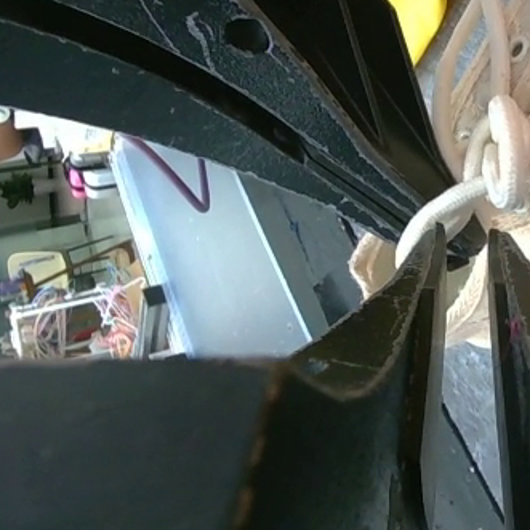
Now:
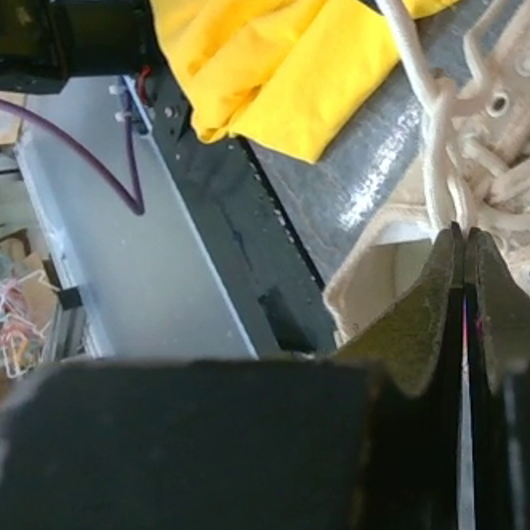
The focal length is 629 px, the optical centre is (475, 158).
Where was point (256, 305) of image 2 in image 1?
[312, 294]
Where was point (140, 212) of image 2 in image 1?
[204, 208]
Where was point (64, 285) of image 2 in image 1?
[151, 283]
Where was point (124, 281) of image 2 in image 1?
[199, 277]
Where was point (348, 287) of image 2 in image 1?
[376, 255]
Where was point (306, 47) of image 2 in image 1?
hidden
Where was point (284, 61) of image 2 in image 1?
hidden
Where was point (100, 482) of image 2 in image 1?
on the gripper
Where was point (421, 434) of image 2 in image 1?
on the gripper
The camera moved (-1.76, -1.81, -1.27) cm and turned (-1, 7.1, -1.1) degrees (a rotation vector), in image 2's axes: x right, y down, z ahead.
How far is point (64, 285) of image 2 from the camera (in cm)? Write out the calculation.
Match in image 1: (151, 283)
Lens distortion: too large to triangulate
Depth by eye ≈ 87.5 cm
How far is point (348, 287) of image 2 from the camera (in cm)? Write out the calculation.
Match in image 1: (376, 255)
Lens distortion: small
Without the rotation = (376, 255) rotated by (1, -7.1, 1.1) degrees = (293, 244)
Parallax in x = 293 - 348 = -55 px
Pixels from centre = 293 - 475 = -182 px
Depth = (focal length × move right - pixels from centre × move ahead) / parallax = (629 × (-1.76) - (-182) × (-1.27)) / (-55) = (-1107.04 - 231.14) / (-55) = -1338.18 / (-55) = 24.3 cm
